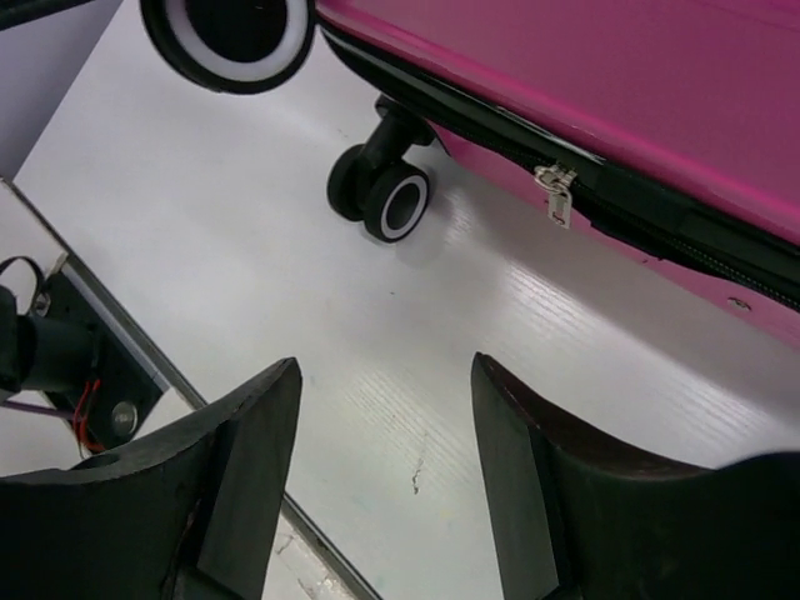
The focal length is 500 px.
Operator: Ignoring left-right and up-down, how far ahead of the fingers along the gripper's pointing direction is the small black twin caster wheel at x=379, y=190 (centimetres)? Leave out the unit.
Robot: 16.5
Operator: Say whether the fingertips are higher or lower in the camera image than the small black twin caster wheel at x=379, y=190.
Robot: lower
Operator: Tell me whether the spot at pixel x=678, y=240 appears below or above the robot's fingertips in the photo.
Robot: above
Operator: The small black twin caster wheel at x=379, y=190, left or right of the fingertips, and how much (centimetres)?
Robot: left 0.8
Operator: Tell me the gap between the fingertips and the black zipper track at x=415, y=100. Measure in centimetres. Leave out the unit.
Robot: 11.4
